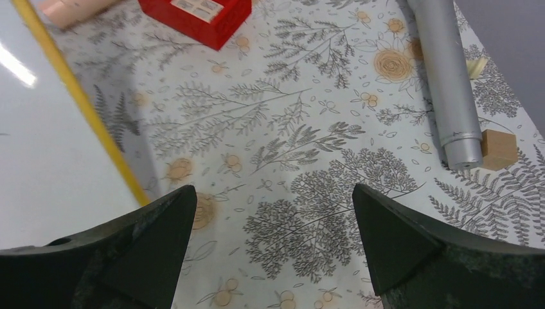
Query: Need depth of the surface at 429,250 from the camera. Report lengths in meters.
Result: 0.076
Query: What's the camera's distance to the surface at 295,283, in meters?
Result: 0.207
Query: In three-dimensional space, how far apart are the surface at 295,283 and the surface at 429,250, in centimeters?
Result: 15.0
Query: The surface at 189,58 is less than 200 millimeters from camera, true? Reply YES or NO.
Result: NO
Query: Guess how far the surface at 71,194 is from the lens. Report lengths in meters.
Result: 0.167
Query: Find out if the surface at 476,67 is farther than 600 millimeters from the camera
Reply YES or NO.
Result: NO
